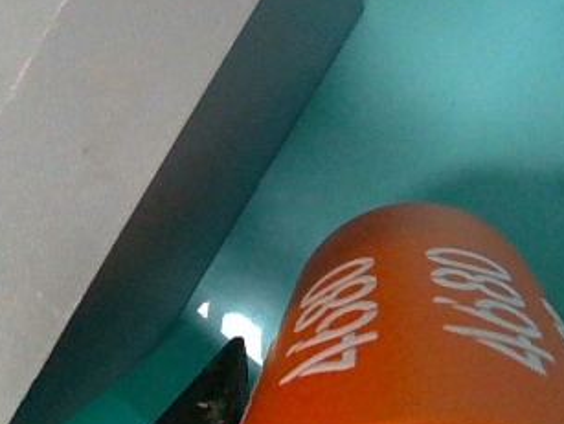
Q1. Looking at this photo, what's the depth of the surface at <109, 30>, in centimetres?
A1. 8.6 centimetres

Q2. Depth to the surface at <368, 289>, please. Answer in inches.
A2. 3.6 inches

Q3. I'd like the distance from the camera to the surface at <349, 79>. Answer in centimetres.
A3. 16.1 centimetres

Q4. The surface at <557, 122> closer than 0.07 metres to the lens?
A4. nope

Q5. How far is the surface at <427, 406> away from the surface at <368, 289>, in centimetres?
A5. 3.0 centimetres

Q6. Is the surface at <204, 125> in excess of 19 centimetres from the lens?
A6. nope

